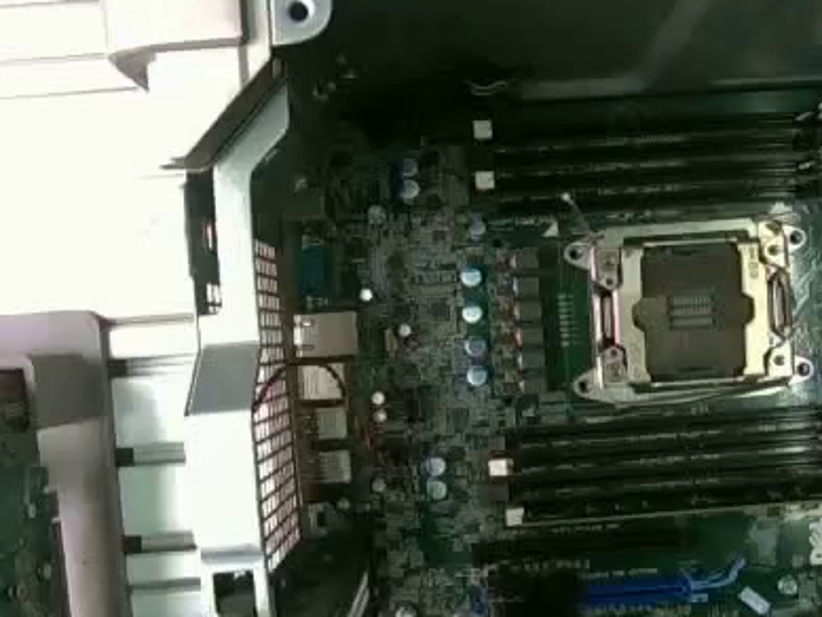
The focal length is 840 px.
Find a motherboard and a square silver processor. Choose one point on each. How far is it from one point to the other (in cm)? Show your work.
Motherboard: at (668, 360), depth ~ 35.1 cm
Square silver processor: at (692, 296), depth ~ 35.0 cm
Gap in the image plane ~ 2.8 cm
Depth gap = 35.1 - 35.0 = 0.1 cm
Total distance = sqrt(gap in the image plane**2 + depth gap**2) = sqrt(2.8**2 + 0.1**2) = 2.8 cm
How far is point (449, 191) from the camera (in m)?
0.349
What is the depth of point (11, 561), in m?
0.311
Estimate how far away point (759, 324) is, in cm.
35.0
